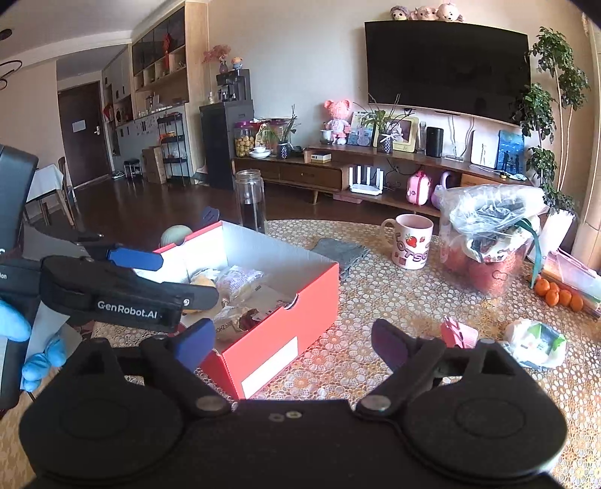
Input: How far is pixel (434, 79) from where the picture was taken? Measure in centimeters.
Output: 142.0 centimeters
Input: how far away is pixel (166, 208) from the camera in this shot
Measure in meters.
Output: 2.468 meters
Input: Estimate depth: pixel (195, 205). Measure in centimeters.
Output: 244.1 centimeters
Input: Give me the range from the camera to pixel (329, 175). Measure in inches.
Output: 78.5 inches
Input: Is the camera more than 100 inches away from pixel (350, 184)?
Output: no
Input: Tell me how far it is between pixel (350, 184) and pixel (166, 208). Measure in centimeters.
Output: 170.9 centimeters
